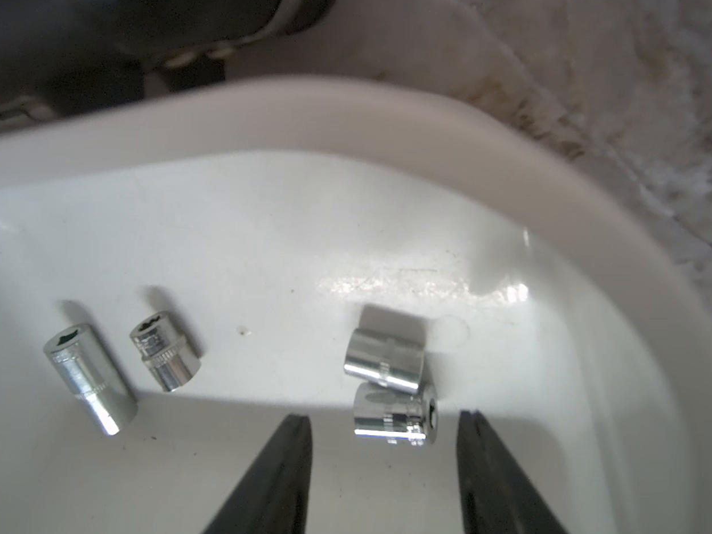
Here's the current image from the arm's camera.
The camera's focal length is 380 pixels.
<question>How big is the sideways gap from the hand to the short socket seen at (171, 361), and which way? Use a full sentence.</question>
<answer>Taken left-right from the claw, the short socket seen at (171, 361) is located 8.3cm left.</answer>
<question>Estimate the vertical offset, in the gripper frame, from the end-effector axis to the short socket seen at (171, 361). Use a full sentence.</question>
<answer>For the arm to point straight at the short socket seen at (171, 361), its up/down shift in gripper coordinates is 2.4cm down.</answer>
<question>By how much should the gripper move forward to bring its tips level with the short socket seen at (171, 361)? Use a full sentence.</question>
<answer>The gripper's remaining advance to be level with the short socket seen at (171, 361) is 4.5cm.</answer>
